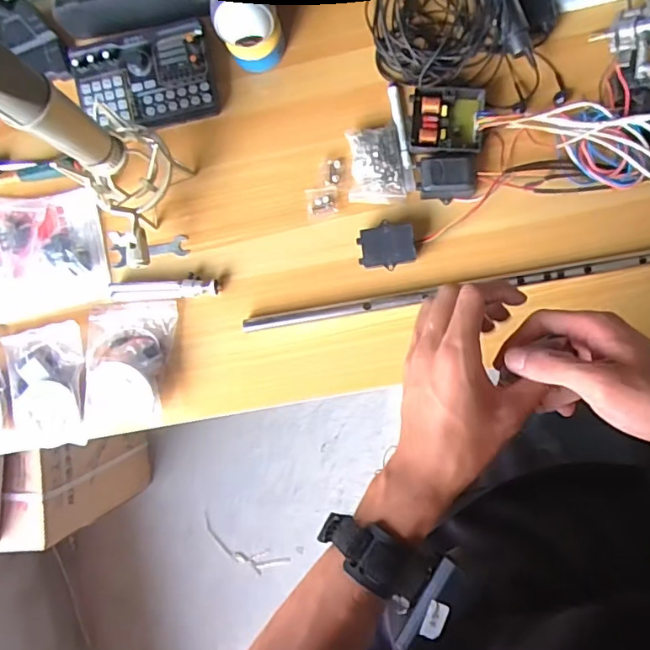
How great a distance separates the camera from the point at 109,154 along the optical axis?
57.0 centimetres

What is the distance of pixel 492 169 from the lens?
0.650m

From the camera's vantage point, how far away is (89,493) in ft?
3.659

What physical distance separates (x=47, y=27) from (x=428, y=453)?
711mm

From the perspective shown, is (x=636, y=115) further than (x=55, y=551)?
No

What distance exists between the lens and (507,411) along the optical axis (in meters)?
0.348

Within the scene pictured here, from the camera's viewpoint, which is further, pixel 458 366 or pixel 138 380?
pixel 138 380

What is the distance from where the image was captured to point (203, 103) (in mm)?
667

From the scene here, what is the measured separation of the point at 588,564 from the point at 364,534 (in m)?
0.150

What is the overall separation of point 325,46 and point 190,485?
1.065 m

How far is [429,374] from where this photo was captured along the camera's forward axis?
355 millimetres

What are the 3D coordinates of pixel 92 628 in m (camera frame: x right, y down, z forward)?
(-0.587, 0.766, 1.372)

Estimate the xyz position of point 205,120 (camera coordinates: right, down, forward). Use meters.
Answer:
(-0.148, -0.254, 0.677)

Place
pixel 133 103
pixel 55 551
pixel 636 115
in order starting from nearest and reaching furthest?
pixel 636 115 < pixel 133 103 < pixel 55 551

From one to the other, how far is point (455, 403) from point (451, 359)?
0.028m

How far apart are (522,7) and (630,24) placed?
4.61 inches

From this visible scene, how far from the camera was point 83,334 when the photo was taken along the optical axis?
67.6 centimetres

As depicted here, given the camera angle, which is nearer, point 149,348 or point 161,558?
point 149,348

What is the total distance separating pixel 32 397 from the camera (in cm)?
66.9

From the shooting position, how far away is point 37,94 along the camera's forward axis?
1.456 ft

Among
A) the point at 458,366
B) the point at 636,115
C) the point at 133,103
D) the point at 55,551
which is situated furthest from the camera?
the point at 55,551

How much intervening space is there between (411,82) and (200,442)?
3.279 ft

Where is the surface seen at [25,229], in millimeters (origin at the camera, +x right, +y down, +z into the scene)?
(-376, -120, 683)
